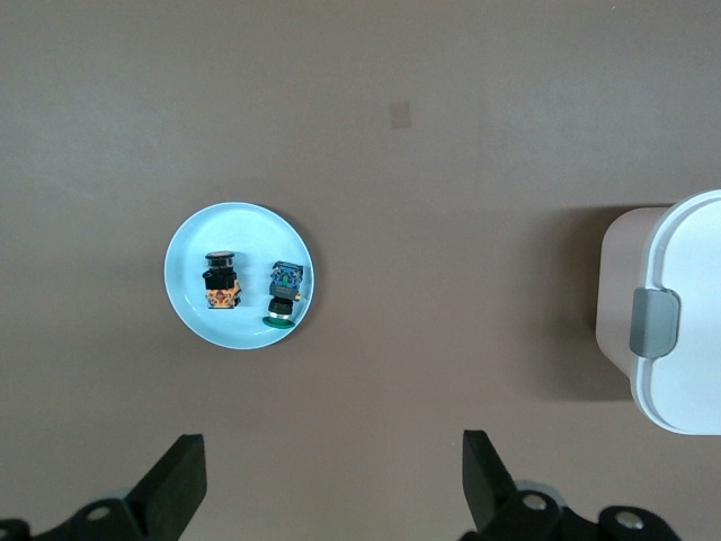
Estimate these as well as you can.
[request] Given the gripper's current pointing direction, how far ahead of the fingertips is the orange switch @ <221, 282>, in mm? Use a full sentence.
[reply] The forward offset of the orange switch @ <221, 282> from the gripper's fingertips along the approach axis is 358 mm.
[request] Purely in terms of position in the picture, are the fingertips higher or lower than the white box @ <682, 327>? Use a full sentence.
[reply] The fingertips are lower in the picture.
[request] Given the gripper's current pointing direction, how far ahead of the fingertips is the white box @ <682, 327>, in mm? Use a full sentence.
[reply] The forward offset of the white box @ <682, 327> from the gripper's fingertips along the approach axis is 232 mm.
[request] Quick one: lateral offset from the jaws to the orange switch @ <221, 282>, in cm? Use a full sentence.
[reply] The lateral move that lines the hand up with the orange switch @ <221, 282> is 16.0 cm left.
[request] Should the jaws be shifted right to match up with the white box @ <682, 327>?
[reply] Yes.
